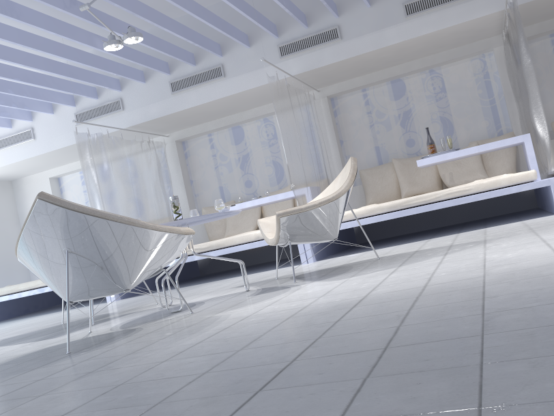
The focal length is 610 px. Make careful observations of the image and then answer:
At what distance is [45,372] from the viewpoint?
230 centimetres

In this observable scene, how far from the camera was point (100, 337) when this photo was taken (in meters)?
3.11

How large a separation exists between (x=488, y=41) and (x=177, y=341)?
589 centimetres

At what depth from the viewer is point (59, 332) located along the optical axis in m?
3.99

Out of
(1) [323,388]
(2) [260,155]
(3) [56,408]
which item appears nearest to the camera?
(1) [323,388]

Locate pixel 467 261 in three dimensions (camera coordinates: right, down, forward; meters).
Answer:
(0.94, 0.26, 3.00)

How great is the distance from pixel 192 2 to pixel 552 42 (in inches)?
163

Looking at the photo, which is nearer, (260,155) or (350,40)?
(350,40)

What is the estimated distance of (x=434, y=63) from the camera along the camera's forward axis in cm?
716

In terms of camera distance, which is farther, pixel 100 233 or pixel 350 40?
pixel 350 40

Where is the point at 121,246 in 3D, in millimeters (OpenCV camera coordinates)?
(-756, 185, 2918)

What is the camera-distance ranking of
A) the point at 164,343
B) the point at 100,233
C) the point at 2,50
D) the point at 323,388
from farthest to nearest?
the point at 2,50, the point at 100,233, the point at 164,343, the point at 323,388

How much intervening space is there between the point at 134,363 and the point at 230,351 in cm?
39

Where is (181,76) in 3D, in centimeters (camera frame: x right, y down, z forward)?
(-114, -155, 714)

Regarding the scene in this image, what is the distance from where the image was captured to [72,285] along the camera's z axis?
3.03 m

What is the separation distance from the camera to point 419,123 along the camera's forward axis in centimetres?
743

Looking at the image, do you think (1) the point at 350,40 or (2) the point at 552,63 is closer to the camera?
(1) the point at 350,40

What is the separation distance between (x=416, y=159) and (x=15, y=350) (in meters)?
5.13

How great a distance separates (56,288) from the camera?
308 centimetres

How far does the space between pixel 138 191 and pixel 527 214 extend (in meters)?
4.37

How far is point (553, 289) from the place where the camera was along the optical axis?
178 centimetres

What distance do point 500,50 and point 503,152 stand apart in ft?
3.82

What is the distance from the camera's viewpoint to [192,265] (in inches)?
317
